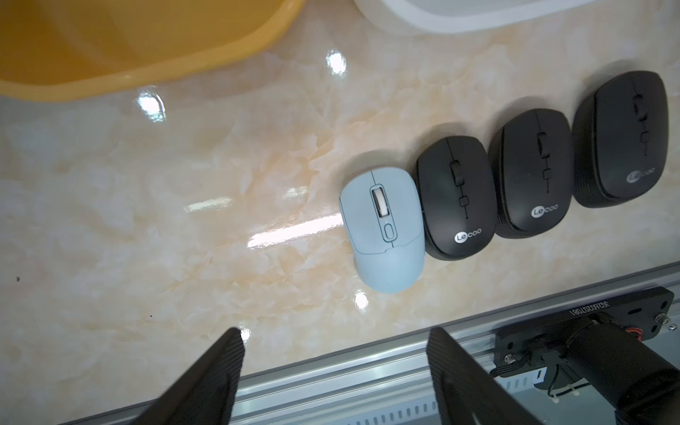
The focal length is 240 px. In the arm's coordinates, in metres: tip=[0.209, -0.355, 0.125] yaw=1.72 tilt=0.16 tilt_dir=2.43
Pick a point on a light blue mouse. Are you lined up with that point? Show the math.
Light blue mouse: pixel (381, 210)
Going straight down, the gripper lands at: (321, 223)
Offset right in the picture ≈ 0.040 m
Offset up in the picture ≈ 0.020 m
Picture right, in the arm's axes = (cos(yaw), sin(yaw)) = (cos(1.72), sin(1.72)) = (-0.149, 0.989)
Picture up, in the arm's axes = (-sin(yaw), cos(yaw)) = (-0.989, -0.149)
Move = offset right × picture right + offset up × picture up = 0.040 × (-0.149, 0.989) + 0.020 × (-0.989, -0.149) = (-0.026, 0.037) m
Goal = tip + move = (0.209, -0.355) + (-0.026, 0.037) = (0.183, -0.318) m
Length of the move = √((-0.026)² + 0.037²) = 0.045 m
Lined up (within 0.02 m)? 0.045 ≥ 0.02, so no
